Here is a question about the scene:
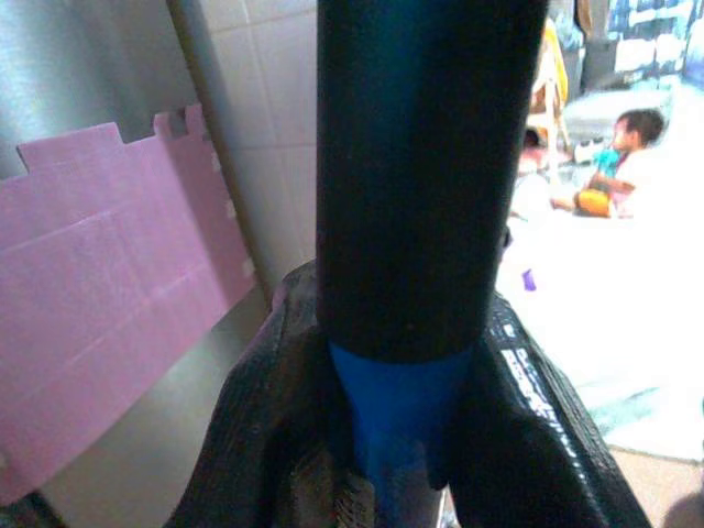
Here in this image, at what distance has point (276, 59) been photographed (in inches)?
32.75

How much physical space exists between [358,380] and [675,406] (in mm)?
1214

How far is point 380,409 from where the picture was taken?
0.062m

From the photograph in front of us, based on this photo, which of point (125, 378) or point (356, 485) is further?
point (125, 378)

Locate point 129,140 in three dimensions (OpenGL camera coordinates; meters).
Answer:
(-0.349, 0.183, -0.688)

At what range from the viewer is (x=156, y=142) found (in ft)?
2.418

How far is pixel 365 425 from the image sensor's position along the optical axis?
0.064 m

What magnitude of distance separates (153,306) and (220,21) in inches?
21.03

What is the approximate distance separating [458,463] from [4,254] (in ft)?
2.067

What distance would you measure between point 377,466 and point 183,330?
771 mm

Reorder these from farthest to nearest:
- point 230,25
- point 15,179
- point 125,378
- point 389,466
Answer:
point 230,25, point 125,378, point 15,179, point 389,466

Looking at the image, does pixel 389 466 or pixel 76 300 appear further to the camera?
pixel 76 300

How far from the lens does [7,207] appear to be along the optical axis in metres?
0.532

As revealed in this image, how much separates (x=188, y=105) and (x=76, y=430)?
0.555m

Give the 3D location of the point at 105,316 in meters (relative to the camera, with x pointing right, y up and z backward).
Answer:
(-0.358, -0.082, -0.638)

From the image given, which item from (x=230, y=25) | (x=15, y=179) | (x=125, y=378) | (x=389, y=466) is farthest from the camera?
(x=230, y=25)

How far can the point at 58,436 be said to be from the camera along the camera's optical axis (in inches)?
22.82

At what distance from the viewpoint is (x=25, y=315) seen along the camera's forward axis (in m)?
0.545

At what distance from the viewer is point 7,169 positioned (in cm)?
53.5

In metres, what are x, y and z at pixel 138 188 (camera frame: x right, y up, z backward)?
(-0.340, 0.110, -0.698)

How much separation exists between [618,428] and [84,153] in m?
1.141

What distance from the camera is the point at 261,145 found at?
0.926 m

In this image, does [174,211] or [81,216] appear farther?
[174,211]
